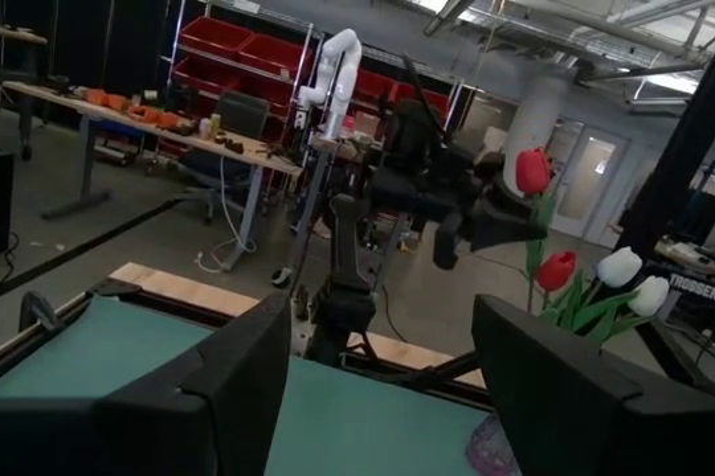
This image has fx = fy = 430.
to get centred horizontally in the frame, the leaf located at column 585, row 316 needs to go left.
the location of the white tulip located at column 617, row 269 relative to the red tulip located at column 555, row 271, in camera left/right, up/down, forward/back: 8.0 centimeters right, 0.2 centimeters up and 1.9 centimeters forward
